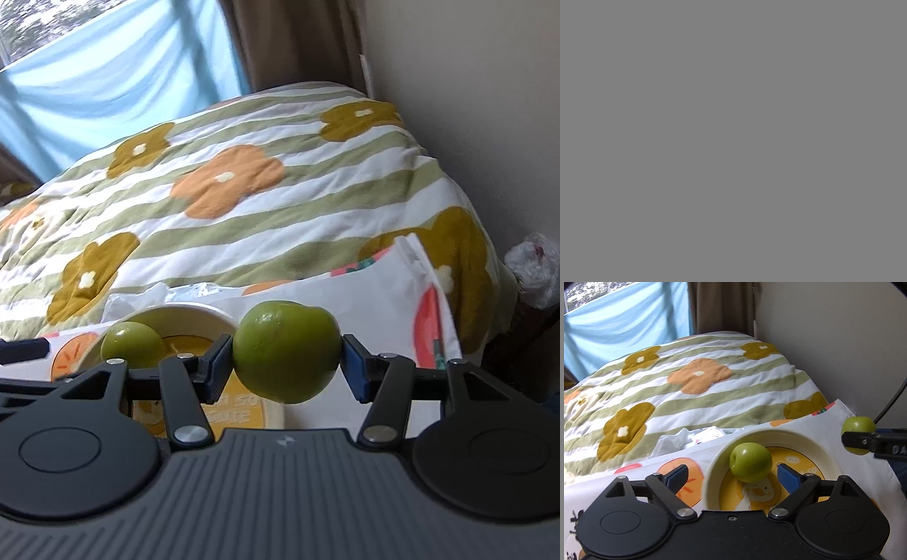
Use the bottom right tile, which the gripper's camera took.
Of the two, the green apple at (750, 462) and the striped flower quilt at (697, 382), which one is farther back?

The striped flower quilt

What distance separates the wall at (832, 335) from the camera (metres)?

0.584 meters

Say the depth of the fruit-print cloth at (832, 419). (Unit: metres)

0.293 meters

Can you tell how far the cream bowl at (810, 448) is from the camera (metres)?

0.230 meters

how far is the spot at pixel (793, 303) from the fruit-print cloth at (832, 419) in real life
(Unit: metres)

0.856 meters

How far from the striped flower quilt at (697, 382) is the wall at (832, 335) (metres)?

0.714 meters

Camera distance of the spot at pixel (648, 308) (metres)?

0.867 meters

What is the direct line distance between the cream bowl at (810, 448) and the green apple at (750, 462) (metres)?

0.108 meters

